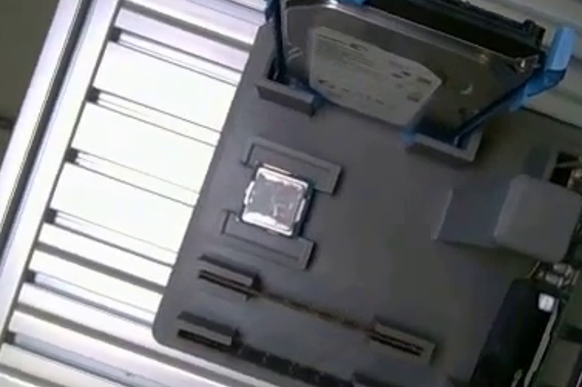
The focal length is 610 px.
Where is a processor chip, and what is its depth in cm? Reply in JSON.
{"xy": [277, 196], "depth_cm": 35.4}
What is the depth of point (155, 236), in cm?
37.3
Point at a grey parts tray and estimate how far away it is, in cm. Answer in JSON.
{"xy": [317, 284], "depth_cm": 36.6}
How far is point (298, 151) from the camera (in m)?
0.355
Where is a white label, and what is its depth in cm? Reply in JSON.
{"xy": [358, 76], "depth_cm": 28.9}
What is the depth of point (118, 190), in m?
0.372
